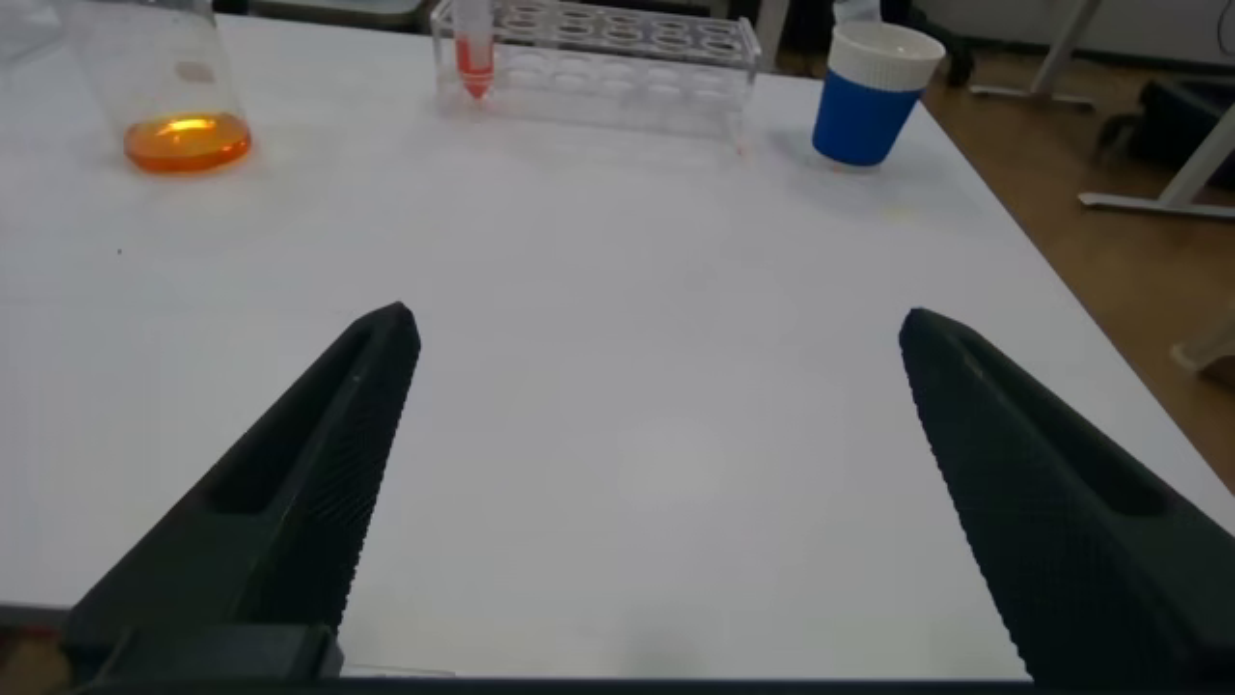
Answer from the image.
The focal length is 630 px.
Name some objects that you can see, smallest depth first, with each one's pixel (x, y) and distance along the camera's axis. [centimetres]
glass beaker: [159, 70]; 36.4 cm
blue paper cup: [877, 70]; 42.4 cm
plastic centrifuge tube: [479, 26]; 45.3 cm
clear plastic tube rack: [556, 60]; 48.0 cm

